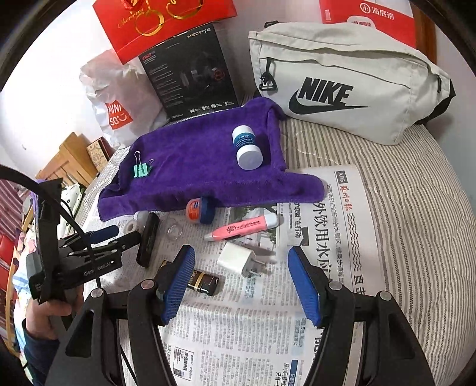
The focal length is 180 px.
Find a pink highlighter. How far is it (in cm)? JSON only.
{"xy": [267, 221], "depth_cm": 20.2}
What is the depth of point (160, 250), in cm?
22.7
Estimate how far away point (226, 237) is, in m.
0.207
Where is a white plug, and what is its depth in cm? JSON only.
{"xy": [235, 257], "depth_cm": 17.1}
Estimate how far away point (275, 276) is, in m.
0.173
